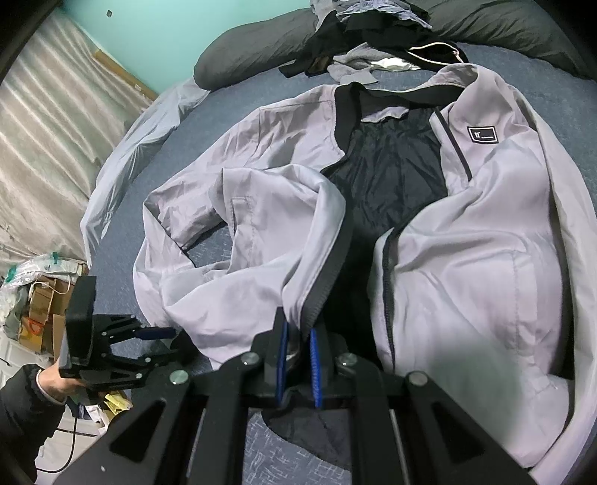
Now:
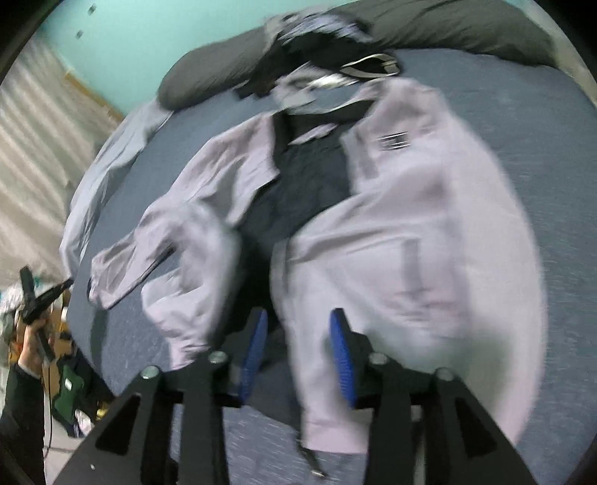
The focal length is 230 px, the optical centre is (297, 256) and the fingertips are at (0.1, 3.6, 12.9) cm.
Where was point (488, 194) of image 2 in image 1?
[582, 211]
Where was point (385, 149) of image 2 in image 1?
[477, 143]
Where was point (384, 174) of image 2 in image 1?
[482, 170]
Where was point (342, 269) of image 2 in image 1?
[452, 284]
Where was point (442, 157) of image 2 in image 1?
[542, 161]
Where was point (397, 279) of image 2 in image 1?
[511, 302]
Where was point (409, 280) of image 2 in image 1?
[524, 305]
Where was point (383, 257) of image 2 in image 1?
[496, 273]
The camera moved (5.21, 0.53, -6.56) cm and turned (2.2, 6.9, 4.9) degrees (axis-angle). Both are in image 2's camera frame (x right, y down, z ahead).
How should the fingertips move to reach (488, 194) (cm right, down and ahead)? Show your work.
In image 1: (582, 211)
Lens distortion: too large to triangulate
Depth ≈ 15.2 cm
Right of the camera ≈ 17.8 cm
Down from the camera ≈ -5.7 cm
Offset = (right, down, depth) − fingertips = (17.8, -5.7, 15.2) − (0.1, 3.6, 12.9) = (17.7, -9.3, 2.3) cm
If I closed now, would that point be between the fingertips? no
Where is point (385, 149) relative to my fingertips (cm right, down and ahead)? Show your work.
In image 1: (477, 143)
Lens distortion: too large to triangulate
Depth ≈ 26.8 cm
Right of the camera ≈ 11.8 cm
Down from the camera ≈ -14.3 cm
Offset = (right, down, depth) − fingertips = (11.8, -14.3, 26.8) − (0.1, 3.6, 12.9) = (11.7, -17.9, 13.9) cm
If I closed now, would that point be between the fingertips? no
